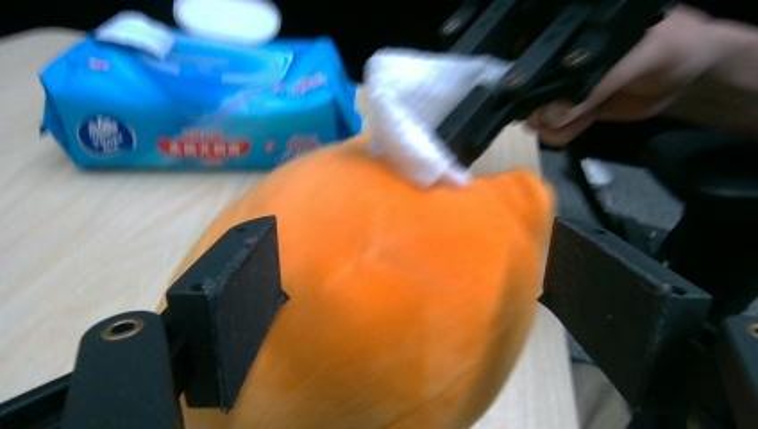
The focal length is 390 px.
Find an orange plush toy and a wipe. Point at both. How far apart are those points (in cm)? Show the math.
Orange plush toy: at (412, 261), depth ≈ 11.3 cm
Wipe: at (419, 83), depth ≈ 13.1 cm
Difference across the image ≈ 5.8 cm
Depth difference = 13.1 − 11.3 = 1.8 cm
Total distance = √(difference across the image² + depth difference²) = √(5.8² + 1.8²) = 6.1 cm
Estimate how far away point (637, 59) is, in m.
0.167
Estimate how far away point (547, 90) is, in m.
0.146
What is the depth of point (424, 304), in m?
0.109
